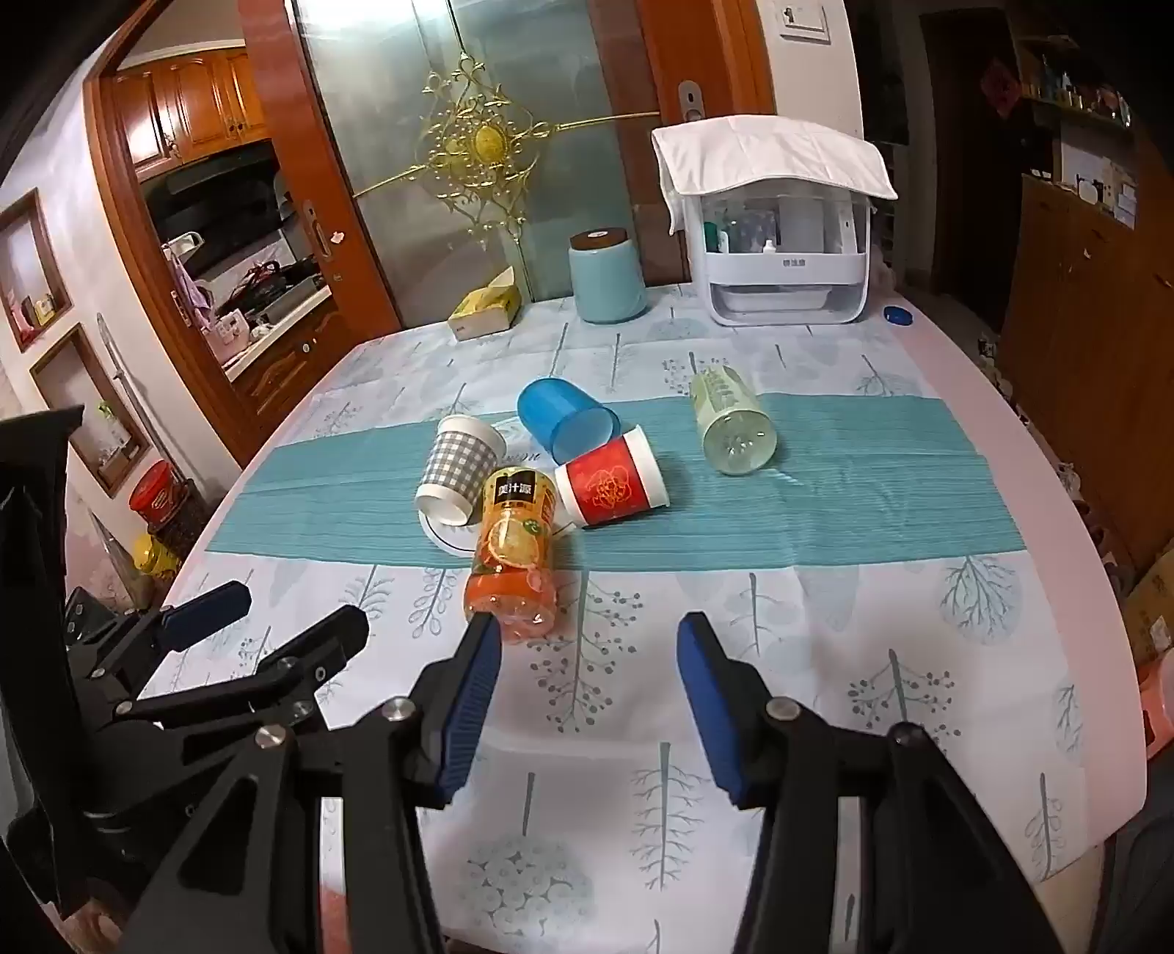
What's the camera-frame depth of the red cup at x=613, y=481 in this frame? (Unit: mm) 337 millimetres.
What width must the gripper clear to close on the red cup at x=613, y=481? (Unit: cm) 7.6 centimetres.
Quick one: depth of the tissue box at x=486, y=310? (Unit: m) 0.678 metres.
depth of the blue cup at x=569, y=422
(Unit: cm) 39.2 centimetres.
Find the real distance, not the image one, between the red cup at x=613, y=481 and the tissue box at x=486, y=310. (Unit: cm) 49.4 centimetres.
